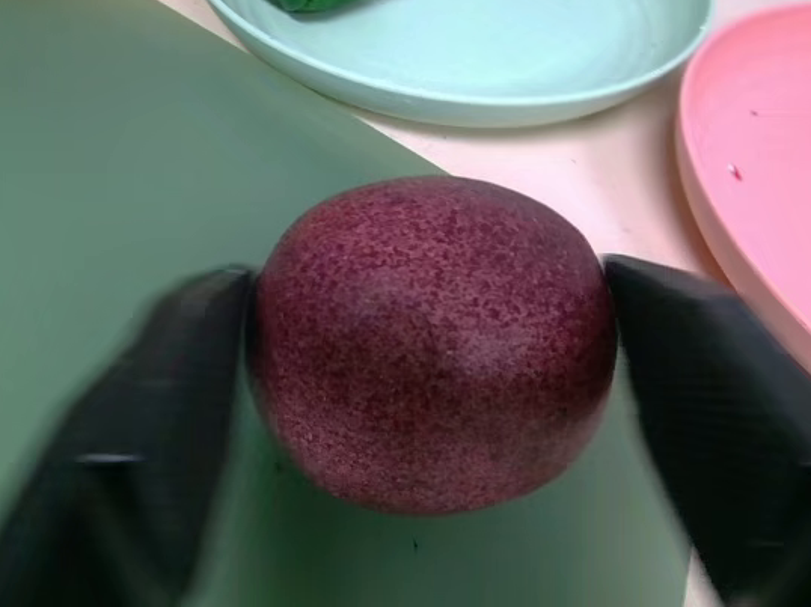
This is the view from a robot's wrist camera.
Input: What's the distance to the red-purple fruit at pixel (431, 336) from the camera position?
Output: Roughly 3.1 inches
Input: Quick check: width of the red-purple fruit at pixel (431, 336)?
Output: Roughly 2.2 inches
